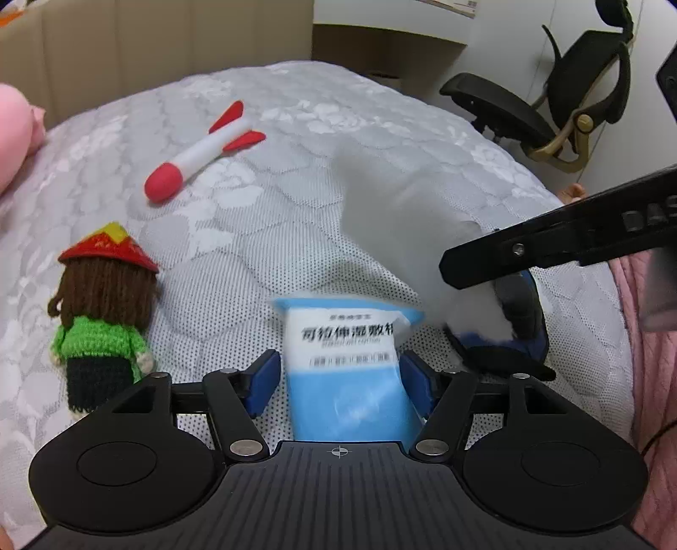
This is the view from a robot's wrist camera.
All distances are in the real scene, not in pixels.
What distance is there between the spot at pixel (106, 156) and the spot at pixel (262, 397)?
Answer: 16.8 in.
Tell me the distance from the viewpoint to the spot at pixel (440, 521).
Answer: 1.6 in.
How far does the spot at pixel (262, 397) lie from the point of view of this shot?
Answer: 4.5 in.
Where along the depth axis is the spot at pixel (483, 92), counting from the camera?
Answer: 31.8 in.
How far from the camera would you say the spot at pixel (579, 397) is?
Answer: 7.2 in.
